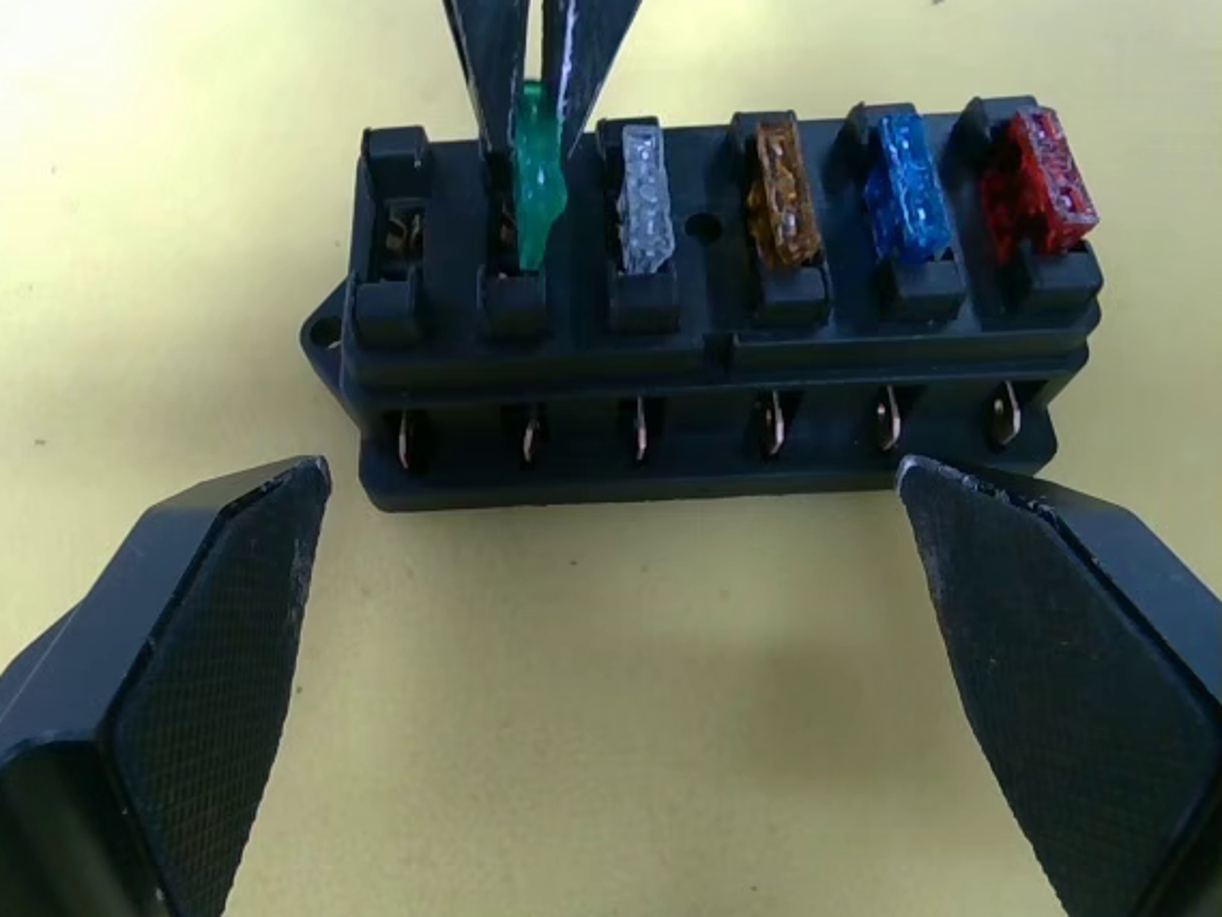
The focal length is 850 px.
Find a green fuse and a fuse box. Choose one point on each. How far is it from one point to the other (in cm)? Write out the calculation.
Green fuse: at (542, 194), depth ≈ 9.4 cm
Fuse box: at (832, 306), depth ≈ 10.2 cm
Offset across the image ≈ 3.7 cm
Depth offset = 10.2 − 9.4 = 0.8 cm
Straight-line distance = √(offset across the image² + depth offset²) = √(3.7² + 0.8²) = 3.8 cm
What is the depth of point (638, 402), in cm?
10.6
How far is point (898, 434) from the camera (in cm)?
11.1
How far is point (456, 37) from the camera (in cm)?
9.5
